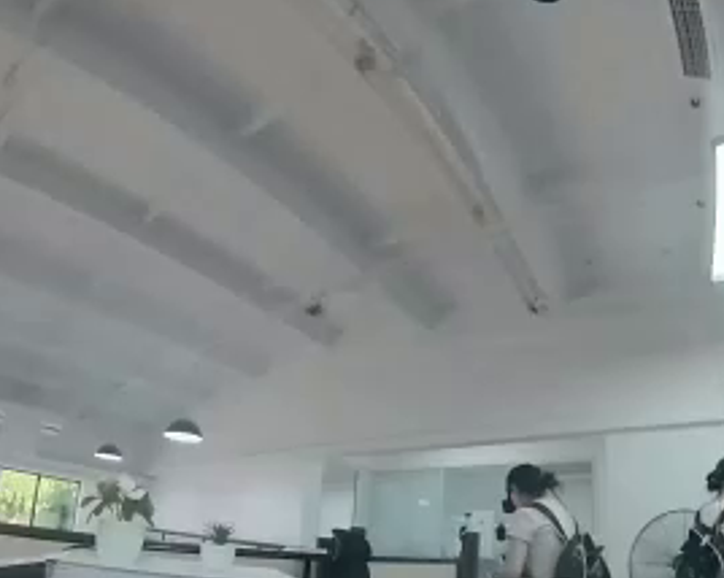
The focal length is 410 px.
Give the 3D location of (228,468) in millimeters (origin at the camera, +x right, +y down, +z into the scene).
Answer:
(-1802, 2338, 4895)

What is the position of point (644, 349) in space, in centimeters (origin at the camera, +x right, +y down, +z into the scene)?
(264.2, 38.3, 354.9)

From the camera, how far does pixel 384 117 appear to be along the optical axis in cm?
276.8

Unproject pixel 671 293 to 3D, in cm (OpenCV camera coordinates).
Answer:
(296.4, -17.0, 368.0)

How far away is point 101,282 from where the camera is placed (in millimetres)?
3912

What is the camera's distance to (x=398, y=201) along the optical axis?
337.4 centimetres

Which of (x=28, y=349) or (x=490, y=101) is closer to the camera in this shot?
(x=490, y=101)

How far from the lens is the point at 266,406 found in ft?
16.674

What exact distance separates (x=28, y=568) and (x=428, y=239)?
359.5 cm

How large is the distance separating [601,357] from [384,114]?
9.286 feet

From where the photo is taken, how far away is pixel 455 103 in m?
2.538

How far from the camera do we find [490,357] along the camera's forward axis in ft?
13.659

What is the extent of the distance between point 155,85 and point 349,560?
3049 mm

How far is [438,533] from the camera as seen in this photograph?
450.2 cm

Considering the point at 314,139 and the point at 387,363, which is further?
the point at 387,363

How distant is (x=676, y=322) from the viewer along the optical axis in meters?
3.540

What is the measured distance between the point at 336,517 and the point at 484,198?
4.180 metres

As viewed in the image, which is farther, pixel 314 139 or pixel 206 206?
pixel 206 206

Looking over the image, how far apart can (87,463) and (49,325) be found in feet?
7.695

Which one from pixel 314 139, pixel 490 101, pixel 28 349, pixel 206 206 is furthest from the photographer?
pixel 28 349

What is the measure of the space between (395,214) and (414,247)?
416 millimetres

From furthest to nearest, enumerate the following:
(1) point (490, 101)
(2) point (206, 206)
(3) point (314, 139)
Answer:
1. (2) point (206, 206)
2. (3) point (314, 139)
3. (1) point (490, 101)

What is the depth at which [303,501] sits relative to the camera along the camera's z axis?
14.481ft
